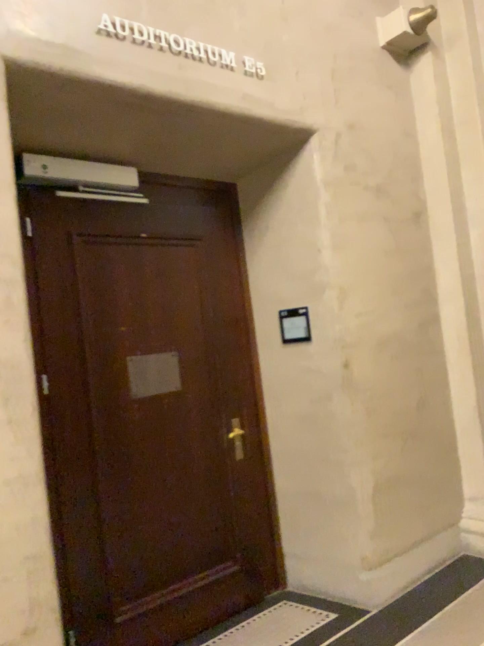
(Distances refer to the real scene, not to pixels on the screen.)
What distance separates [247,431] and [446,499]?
1.43 meters

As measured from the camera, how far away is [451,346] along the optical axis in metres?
3.69

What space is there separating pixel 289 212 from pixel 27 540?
218cm

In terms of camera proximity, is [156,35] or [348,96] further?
[348,96]

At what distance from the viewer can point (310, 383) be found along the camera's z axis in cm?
315

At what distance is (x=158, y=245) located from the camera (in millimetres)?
3035

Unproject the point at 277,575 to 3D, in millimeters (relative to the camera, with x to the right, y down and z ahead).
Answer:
(212, 1570, 3346)

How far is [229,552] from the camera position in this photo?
10.3ft

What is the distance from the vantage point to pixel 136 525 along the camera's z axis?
2.77 meters

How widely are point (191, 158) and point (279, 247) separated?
0.72 metres

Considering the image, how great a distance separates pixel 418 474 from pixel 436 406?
486 millimetres

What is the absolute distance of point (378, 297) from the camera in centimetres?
331

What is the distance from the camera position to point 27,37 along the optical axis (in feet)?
6.75

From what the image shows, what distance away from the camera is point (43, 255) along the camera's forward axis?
2.60 metres

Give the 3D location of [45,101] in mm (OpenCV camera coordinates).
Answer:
(-817, -909, 2238)

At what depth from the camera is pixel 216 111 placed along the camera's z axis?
8.70 feet

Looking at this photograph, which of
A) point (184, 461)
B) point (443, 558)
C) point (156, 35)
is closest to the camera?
point (156, 35)

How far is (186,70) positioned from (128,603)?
260cm

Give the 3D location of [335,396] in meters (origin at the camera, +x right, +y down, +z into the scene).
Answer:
(0.52, 0.43, 3.07)

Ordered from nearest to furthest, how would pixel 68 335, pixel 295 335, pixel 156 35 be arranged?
pixel 156 35
pixel 68 335
pixel 295 335

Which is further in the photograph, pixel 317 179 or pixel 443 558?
pixel 443 558

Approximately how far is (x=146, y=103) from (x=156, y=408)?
153 centimetres
